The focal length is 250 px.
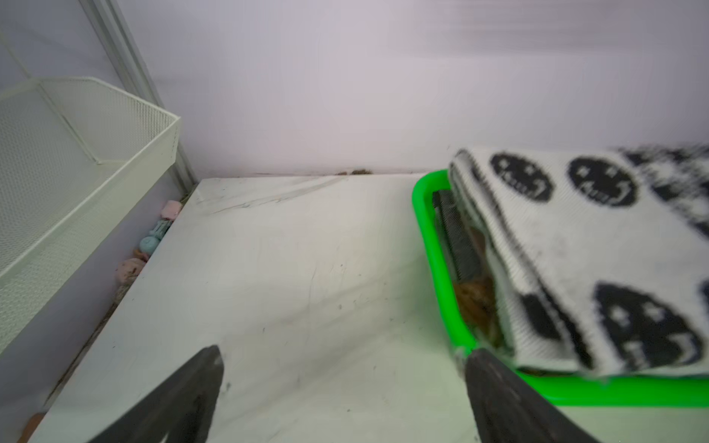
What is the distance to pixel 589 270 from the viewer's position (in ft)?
0.660

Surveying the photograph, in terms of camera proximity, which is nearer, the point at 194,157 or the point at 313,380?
the point at 313,380

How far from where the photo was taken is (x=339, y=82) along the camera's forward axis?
432mm

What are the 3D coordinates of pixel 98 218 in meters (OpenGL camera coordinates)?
(-0.216, 0.002, -0.208)

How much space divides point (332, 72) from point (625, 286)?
0.434 metres

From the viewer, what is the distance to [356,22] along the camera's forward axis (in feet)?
1.244

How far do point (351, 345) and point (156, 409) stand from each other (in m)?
0.257

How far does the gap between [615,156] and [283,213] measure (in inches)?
18.03

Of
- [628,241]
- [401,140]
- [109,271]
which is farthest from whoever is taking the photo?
[401,140]

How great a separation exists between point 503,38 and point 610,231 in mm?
316

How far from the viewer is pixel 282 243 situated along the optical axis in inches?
16.26

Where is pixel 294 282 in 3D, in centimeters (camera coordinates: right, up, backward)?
(-8.7, -8.1, -36.1)

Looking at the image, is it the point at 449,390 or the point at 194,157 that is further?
the point at 194,157

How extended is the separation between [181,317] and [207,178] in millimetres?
315

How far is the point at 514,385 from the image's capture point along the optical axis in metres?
0.073

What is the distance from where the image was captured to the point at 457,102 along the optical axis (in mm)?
450

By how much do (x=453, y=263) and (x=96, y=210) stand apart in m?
0.341

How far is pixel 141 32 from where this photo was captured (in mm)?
373

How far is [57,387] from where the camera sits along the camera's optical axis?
0.932ft

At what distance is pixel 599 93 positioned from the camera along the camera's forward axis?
0.438 meters

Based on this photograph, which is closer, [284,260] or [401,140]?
[284,260]

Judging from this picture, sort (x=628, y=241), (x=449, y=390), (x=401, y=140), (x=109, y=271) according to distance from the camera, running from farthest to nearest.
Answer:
(x=401, y=140)
(x=109, y=271)
(x=449, y=390)
(x=628, y=241)

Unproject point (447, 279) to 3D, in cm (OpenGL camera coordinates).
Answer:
(9.3, -5.5, -25.8)
